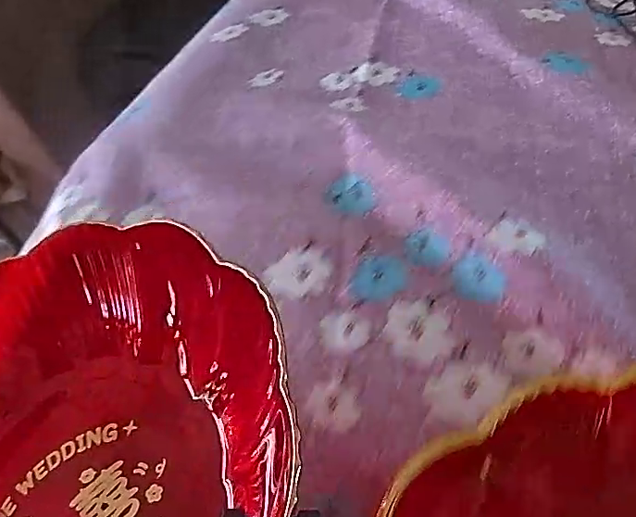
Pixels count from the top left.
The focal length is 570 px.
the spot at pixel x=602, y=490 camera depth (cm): 14.0
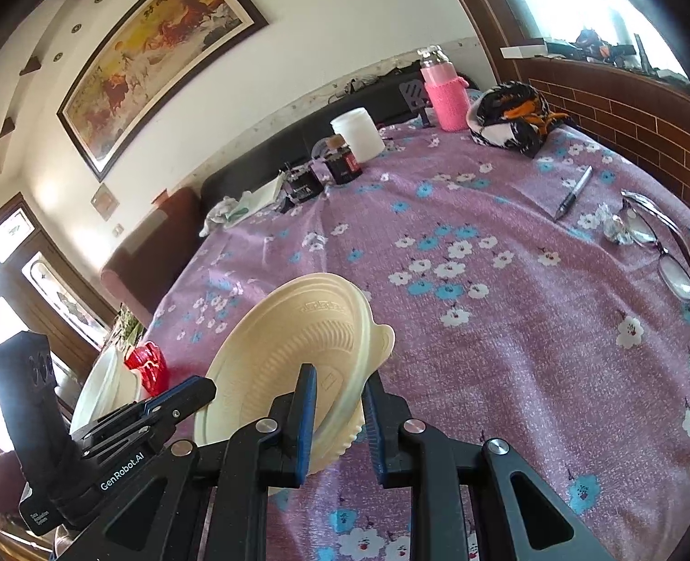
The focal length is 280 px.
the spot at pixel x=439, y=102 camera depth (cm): 45.6
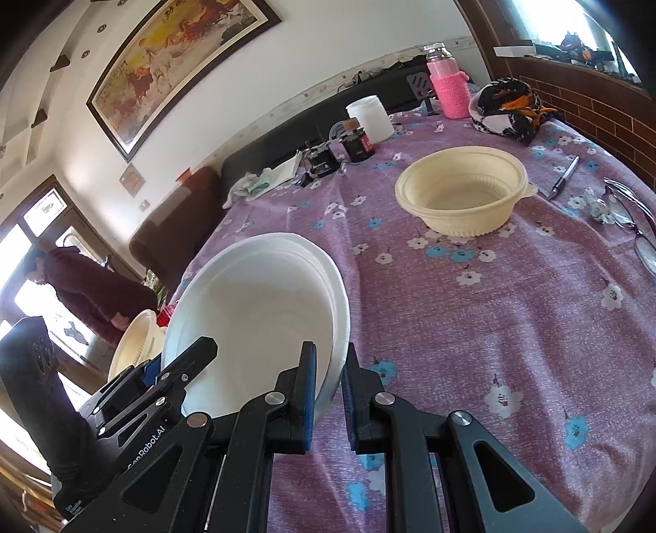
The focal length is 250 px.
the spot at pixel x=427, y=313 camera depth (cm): 19.4
